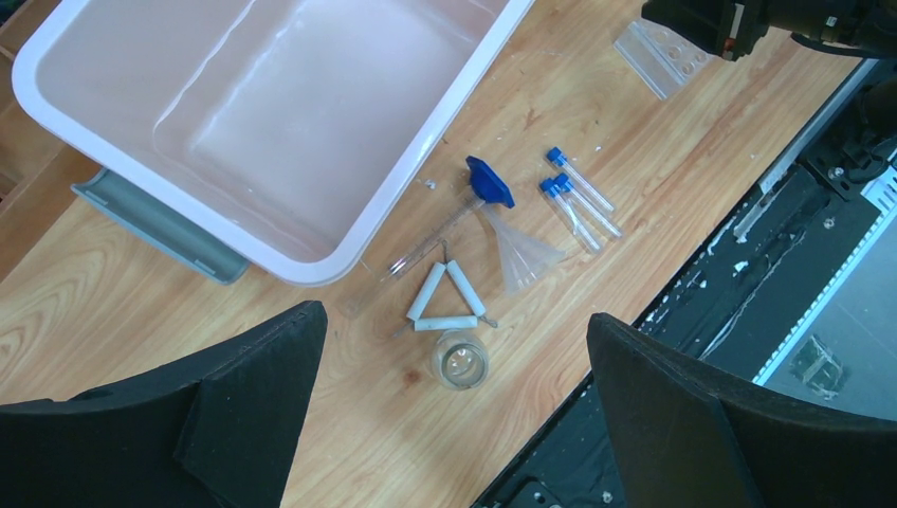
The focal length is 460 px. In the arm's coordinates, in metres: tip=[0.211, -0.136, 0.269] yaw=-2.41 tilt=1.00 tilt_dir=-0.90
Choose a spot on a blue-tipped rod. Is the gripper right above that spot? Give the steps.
Blue-tipped rod: pixel (489, 182)
Going straight down, the gripper lands at: (428, 315)
Offset right in the image ≈ 0.046 m
Offset up in the image ≈ 0.109 m
Image right, in the arm's axes = (cos(yaw), sin(yaw)) = (cos(-2.41), sin(-2.41)) = (-0.744, -0.668)
Image up, in the arm's axes = (-sin(yaw), cos(yaw)) = (0.668, -0.744)
Move = offset right * image right + offset up * image up = 0.046 * (-0.744, -0.668) + 0.109 * (0.668, -0.744) = (0.039, -0.112) m
Goal = tip + move = (0.211, -0.136) + (0.039, -0.112) = (0.250, -0.248) m
Distance to move = sqrt(0.039^2 + (-0.112)^2) = 0.119 m
Lined up (within 0.02 m)? 0.119 >= 0.02, so no
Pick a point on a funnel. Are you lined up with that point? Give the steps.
Funnel: pixel (524, 254)
Going straight down, the gripper lands at: (428, 315)
Offset right in the image ≈ 0.086 m
Offset up in the image ≈ 0.057 m
Image right, in the arm's axes = (cos(yaw), sin(yaw)) = (cos(-2.41), sin(-2.41)) = (-0.744, -0.668)
Image up, in the arm's axes = (-sin(yaw), cos(yaw)) = (0.668, -0.744)
Move = offset right * image right + offset up * image up = 0.086 * (-0.744, -0.668) + 0.057 * (0.668, -0.744) = (-0.026, -0.100) m
Goal = tip + move = (0.211, -0.136) + (-0.026, -0.100) = (0.185, -0.236) m
Distance to move = sqrt((-0.026)^2 + (-0.100)^2) = 0.103 m
Lined up (within 0.02 m)? 0.103 >= 0.02, so no
